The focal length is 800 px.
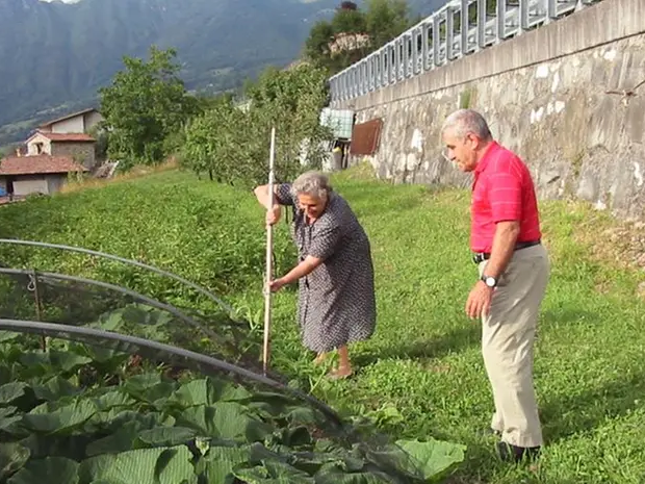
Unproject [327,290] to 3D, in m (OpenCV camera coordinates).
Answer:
(0.03, 0.32, 5.29)

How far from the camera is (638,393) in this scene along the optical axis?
4520 millimetres

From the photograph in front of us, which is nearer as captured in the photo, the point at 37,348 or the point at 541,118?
the point at 37,348

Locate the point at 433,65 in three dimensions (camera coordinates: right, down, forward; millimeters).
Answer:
(2421, -3865, 17531)

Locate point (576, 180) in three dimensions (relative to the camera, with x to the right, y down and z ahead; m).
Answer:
(3.00, -0.72, 9.47)

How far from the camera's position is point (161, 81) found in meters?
54.2

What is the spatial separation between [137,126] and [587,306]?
163ft

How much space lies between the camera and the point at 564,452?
3947 millimetres

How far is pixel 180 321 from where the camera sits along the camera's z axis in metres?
5.00

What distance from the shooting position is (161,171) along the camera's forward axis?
139 feet

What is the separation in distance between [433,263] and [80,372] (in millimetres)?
4740

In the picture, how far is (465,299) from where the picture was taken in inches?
270

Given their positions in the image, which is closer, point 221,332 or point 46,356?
point 46,356

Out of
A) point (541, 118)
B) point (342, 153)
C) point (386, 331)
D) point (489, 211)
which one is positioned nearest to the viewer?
point (489, 211)

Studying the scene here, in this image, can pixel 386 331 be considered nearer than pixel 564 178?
Yes

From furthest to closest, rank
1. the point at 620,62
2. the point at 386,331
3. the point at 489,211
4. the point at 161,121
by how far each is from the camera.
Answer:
the point at 161,121 → the point at 620,62 → the point at 386,331 → the point at 489,211

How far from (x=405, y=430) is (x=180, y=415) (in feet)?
5.59

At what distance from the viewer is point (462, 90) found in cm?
1497

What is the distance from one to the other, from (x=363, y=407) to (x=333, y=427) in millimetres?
1505

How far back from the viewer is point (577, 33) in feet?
31.8

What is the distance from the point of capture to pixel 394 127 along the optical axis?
814 inches

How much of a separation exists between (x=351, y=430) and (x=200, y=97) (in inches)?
2244

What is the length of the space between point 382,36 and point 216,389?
45.7 m
